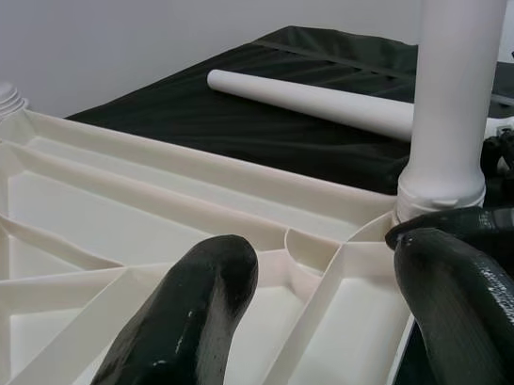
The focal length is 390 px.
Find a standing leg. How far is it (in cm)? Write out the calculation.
Position in the image: (453, 104)
Edges: (414, 105), (487, 114)
Apparent size = √((487 − 414)² + (114 − 105)²) = 74 px
True size ≈ 3.7 cm
Depth = focal length × true size ÷ apparent size = 390 × 3.7 ÷ 74 = 19.5 cm
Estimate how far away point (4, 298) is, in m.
0.23
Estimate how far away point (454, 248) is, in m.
0.08
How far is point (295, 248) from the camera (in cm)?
22.9
